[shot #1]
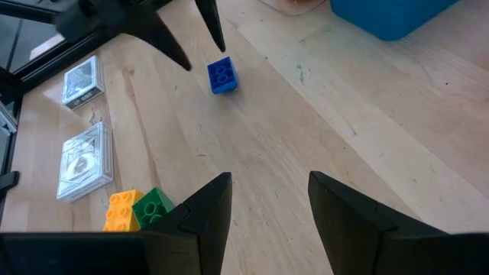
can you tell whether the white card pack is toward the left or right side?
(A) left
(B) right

A

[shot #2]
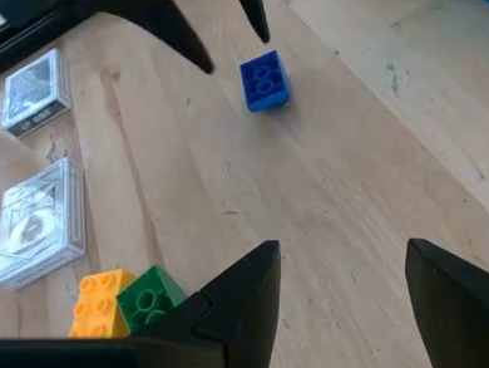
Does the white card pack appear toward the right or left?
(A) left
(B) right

A

